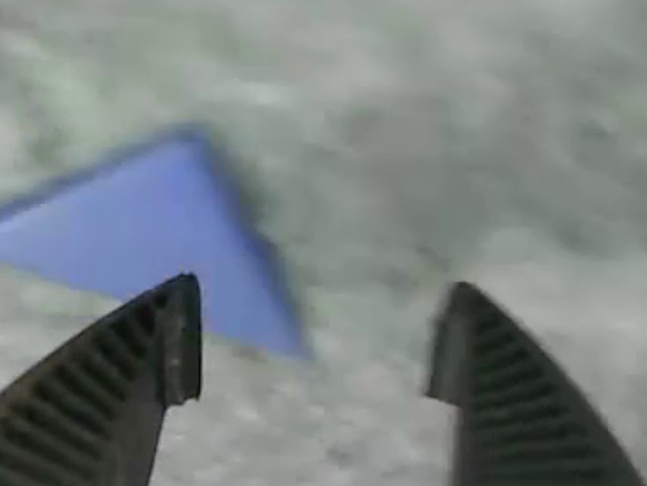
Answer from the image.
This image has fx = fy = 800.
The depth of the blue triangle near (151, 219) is 14 cm.
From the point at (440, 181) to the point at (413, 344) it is 4 cm.
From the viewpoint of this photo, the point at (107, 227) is 14 cm away.
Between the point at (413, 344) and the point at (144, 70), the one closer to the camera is the point at (144, 70).
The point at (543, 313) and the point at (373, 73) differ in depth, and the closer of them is the point at (373, 73).
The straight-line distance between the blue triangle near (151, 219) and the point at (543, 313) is 8 cm.
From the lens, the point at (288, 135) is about 14 cm away.
